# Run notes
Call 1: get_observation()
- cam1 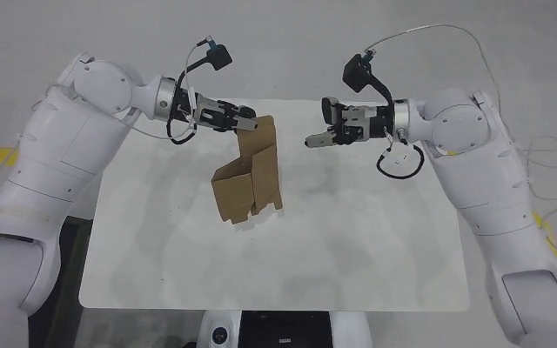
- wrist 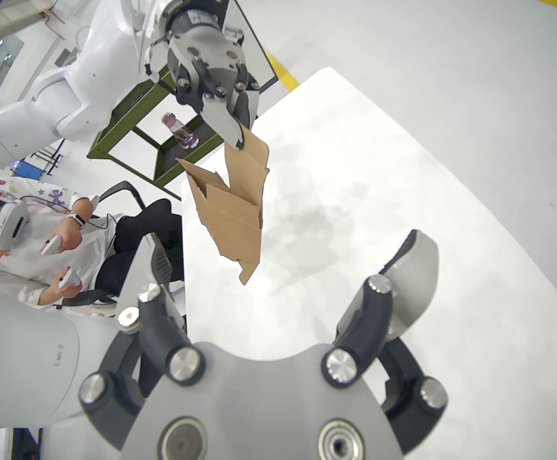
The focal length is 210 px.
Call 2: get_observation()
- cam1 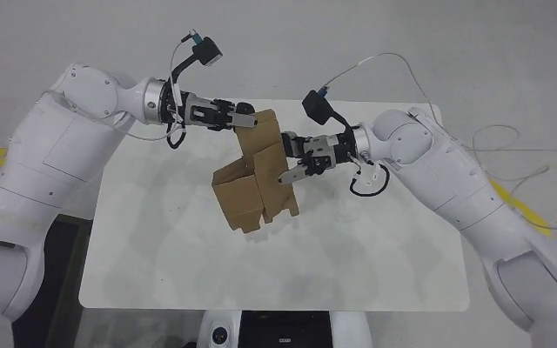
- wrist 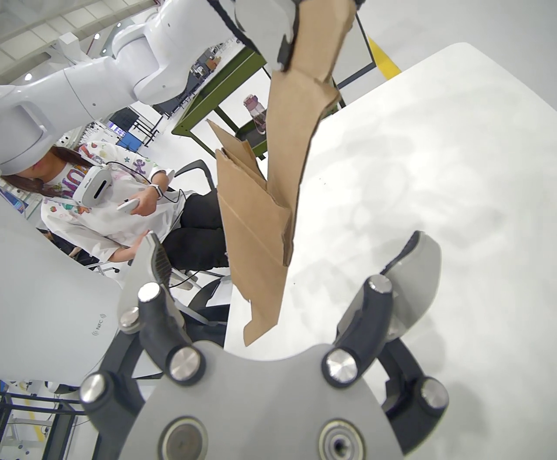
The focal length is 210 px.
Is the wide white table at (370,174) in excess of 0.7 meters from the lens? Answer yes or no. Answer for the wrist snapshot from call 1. No
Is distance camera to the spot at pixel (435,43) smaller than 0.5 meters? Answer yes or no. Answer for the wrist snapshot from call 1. No
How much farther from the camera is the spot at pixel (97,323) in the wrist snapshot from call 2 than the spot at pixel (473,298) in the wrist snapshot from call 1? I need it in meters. 0.118 meters
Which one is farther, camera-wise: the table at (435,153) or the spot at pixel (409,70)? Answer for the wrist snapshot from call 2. The spot at pixel (409,70)
